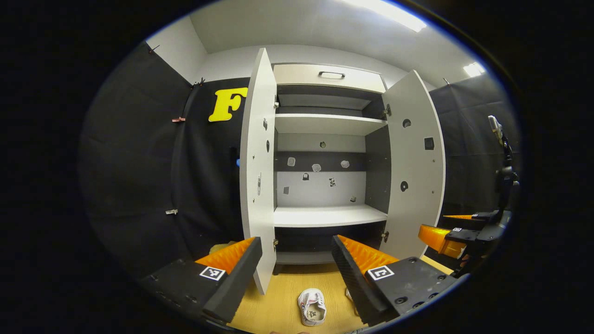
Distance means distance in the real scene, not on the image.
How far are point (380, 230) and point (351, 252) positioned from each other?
549 millimetres

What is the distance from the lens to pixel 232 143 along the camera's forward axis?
0.858 metres

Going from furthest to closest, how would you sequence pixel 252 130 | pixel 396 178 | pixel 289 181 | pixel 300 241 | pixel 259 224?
pixel 289 181
pixel 300 241
pixel 396 178
pixel 259 224
pixel 252 130

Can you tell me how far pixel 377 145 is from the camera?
0.618m

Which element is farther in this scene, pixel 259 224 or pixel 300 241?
pixel 300 241

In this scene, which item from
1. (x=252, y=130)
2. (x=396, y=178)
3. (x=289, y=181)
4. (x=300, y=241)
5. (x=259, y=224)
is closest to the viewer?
(x=252, y=130)

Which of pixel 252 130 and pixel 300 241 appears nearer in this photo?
pixel 252 130

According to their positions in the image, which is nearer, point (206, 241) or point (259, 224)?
point (259, 224)

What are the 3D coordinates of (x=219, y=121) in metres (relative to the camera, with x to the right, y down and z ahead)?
(-0.523, -0.354, 0.861)

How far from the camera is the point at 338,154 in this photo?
2.513ft

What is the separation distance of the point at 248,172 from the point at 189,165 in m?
0.855

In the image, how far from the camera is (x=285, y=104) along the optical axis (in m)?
0.730

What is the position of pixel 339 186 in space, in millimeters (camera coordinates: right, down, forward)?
(227, 114, 759)

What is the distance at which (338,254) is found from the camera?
0.115m

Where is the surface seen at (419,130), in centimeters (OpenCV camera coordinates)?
(36.8, -12.6, 32.0)

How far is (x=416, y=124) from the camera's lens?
331 mm

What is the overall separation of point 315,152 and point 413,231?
60.9cm

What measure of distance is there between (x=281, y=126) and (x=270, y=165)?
293mm

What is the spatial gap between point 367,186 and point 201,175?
1008 mm

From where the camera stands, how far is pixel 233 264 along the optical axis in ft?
0.291

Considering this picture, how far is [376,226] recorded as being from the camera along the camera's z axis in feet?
1.810

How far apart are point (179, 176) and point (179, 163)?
0.100 m

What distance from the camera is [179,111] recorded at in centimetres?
76.2
